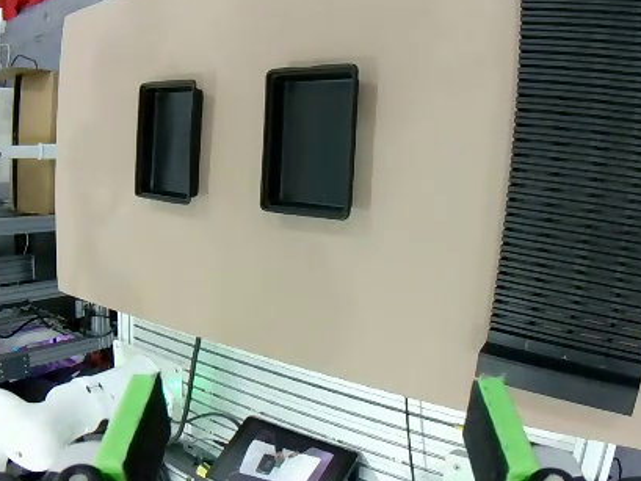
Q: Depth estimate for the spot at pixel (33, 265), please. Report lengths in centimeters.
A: 250 cm
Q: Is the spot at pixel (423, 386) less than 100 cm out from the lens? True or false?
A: true
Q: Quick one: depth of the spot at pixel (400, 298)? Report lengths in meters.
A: 0.68 m
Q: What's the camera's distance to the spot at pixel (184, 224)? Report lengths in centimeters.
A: 88 cm
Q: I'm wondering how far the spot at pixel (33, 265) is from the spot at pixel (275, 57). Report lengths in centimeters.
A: 223 cm
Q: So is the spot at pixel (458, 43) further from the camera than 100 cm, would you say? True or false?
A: false
